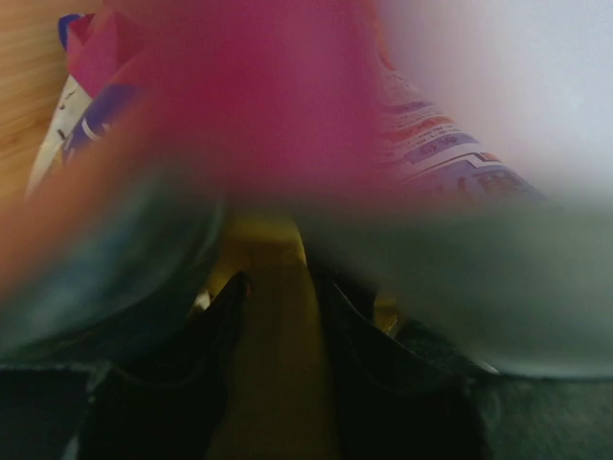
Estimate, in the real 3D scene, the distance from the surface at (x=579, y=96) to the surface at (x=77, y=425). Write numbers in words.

Sixty-seven centimetres.

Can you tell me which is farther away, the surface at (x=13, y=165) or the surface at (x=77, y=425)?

The surface at (x=13, y=165).

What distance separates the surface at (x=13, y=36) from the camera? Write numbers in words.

Twenty-two centimetres.

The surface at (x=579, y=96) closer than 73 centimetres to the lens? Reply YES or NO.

YES.

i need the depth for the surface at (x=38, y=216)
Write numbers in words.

Twenty-one centimetres.

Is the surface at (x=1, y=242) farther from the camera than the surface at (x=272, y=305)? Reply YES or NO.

YES.

